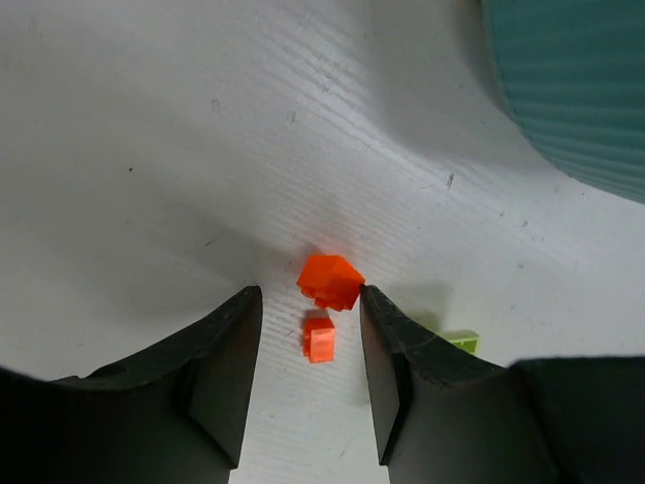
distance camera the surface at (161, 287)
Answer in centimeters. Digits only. 14.1
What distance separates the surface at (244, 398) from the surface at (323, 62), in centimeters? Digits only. 10.8
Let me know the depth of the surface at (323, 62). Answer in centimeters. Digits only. 13.0
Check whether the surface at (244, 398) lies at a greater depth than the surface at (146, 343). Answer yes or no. No
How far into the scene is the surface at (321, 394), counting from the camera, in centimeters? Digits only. 17.5
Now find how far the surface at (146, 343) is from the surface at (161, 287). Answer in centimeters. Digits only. 2.3
